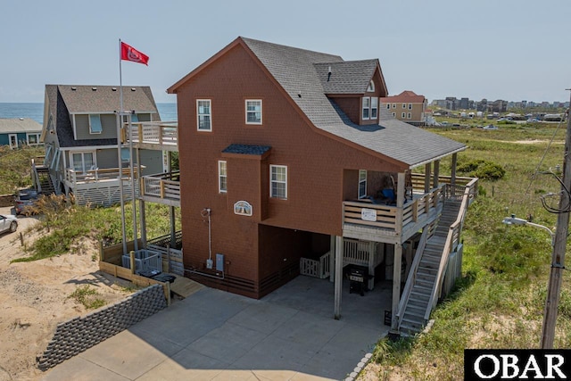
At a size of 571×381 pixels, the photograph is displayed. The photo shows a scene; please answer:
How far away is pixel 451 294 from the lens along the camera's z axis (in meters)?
18.2

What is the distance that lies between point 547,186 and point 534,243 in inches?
620

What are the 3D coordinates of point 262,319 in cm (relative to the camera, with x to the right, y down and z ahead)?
(-83, 471, 1703)

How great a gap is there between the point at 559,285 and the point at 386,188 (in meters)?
10.8

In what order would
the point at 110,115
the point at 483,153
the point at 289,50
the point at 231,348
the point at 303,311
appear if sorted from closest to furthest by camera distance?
the point at 231,348 → the point at 303,311 → the point at 289,50 → the point at 110,115 → the point at 483,153

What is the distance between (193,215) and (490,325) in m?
12.3

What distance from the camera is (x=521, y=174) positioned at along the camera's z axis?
135 ft

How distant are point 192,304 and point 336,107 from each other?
9973 millimetres

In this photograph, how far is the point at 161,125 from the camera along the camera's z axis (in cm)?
2170

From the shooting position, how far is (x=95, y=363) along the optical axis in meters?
14.1

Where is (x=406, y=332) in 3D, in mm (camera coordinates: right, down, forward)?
(4092, 4802, 15844)

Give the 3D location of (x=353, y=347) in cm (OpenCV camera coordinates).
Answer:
(219, 503, 1501)

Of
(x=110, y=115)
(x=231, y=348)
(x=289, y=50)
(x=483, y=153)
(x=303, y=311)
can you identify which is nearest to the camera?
(x=231, y=348)

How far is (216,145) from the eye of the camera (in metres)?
19.3

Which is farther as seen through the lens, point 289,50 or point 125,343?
point 289,50

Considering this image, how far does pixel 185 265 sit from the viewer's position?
21.0m

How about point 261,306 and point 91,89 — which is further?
point 91,89

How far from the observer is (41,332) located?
14.7 meters

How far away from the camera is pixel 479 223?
27.1m

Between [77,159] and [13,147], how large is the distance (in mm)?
27863

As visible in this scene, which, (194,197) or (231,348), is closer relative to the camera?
(231,348)

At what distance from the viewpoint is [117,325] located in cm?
1600

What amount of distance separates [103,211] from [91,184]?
329 centimetres
